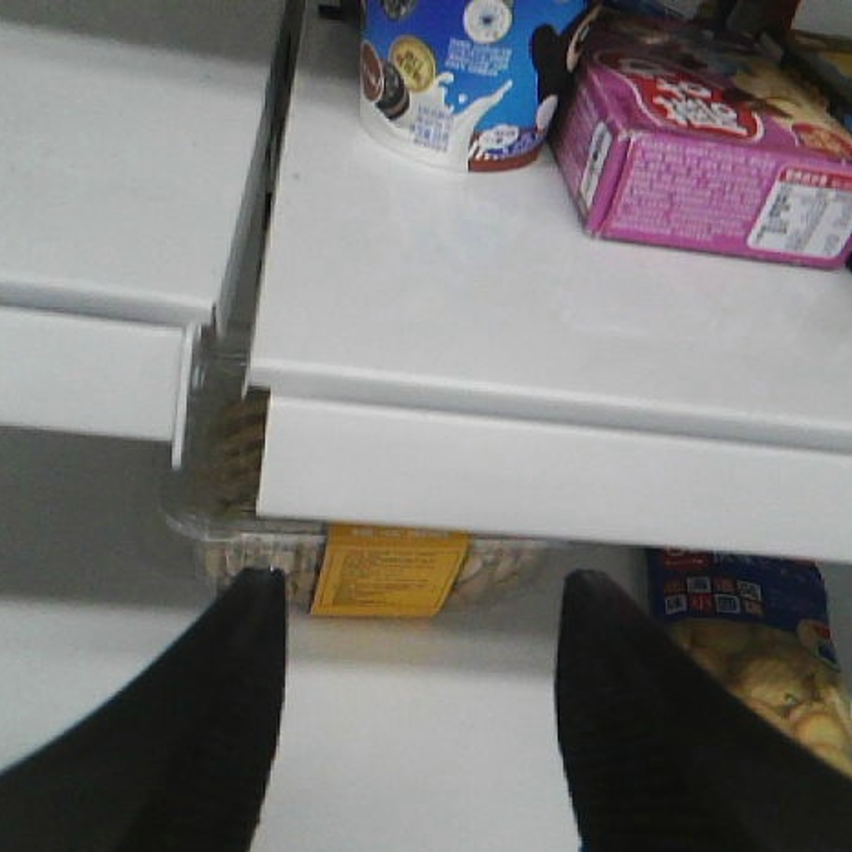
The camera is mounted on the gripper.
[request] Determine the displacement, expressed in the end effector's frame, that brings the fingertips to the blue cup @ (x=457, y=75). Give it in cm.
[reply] 1.0 centimeters to the right, 6.8 centimeters up, 19.9 centimeters forward.
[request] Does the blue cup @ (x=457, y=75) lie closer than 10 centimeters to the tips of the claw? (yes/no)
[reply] No.
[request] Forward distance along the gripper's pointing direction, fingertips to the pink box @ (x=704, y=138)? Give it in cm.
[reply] ~17.3 centimeters.
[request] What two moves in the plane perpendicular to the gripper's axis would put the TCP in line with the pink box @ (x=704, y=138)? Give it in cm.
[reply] 8.2 centimeters to the right, 5.1 centimeters up.
